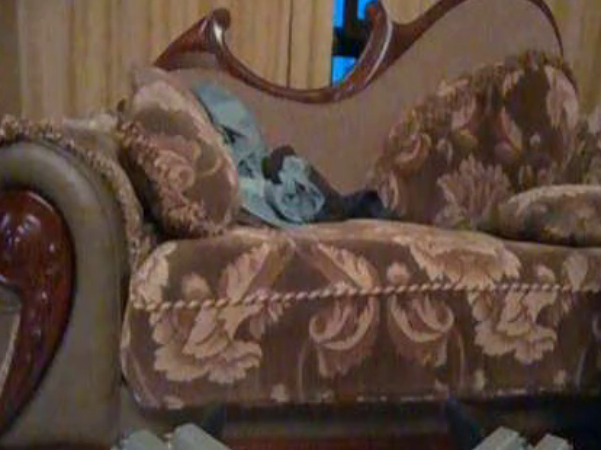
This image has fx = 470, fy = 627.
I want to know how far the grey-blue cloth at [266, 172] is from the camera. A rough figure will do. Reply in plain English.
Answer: The z-distance from the camera to the grey-blue cloth at [266, 172] is 1450 millimetres.
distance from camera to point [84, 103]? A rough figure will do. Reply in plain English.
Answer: From the viewpoint of this photo, point [84, 103] is 2145 millimetres away.
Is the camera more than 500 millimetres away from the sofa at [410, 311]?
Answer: yes
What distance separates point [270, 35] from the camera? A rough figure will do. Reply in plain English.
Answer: The estimated depth of point [270, 35] from the camera is 2222 millimetres.
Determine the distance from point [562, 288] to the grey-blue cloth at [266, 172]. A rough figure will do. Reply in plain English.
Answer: The vector from point [562, 288] to the grey-blue cloth at [266, 172] has a length of 844 millimetres.
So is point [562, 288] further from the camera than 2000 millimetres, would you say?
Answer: no
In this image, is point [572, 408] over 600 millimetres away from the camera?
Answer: yes
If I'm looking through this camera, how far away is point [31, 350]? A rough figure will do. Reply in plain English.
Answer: The distance between the lens and point [31, 350] is 856 millimetres.
